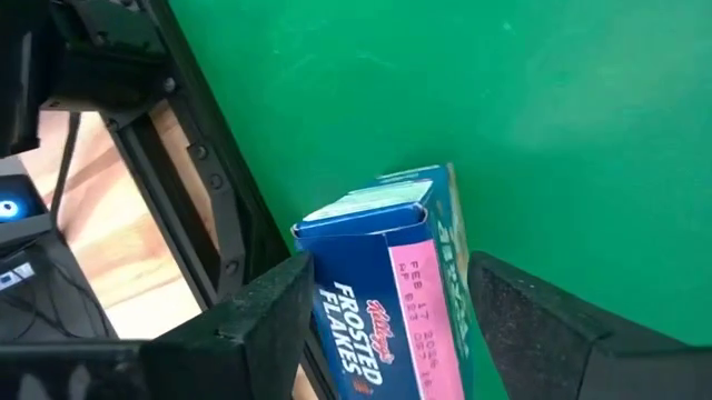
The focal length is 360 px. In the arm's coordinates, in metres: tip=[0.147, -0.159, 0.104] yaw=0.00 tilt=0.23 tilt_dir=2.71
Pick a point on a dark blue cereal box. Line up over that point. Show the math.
Dark blue cereal box: pixel (373, 238)
Going straight down, the gripper lands at: (392, 266)
Error right in the picture ≈ -0.003 m
Error up in the picture ≈ 0.015 m
Picture right, in the arm's axes = (cos(yaw), sin(yaw)) = (cos(0.00), sin(0.00)) = (1.000, 0.000)
Picture up, in the arm's axes = (-sin(yaw), cos(yaw)) = (0.000, 1.000)
Move = error right × picture right + error up × picture up = -0.003 × (1.000, 0.000) + 0.015 × (0.000, 1.000) = (-0.003, 0.015) m
Goal = tip + move = (0.147, -0.159) + (-0.003, 0.015) = (0.144, -0.144) m
Length of the move = √((-0.003)² + 0.015²) = 0.015 m
Lined up before moving (within 0.02 m)? 0.015 < 0.02, so yes
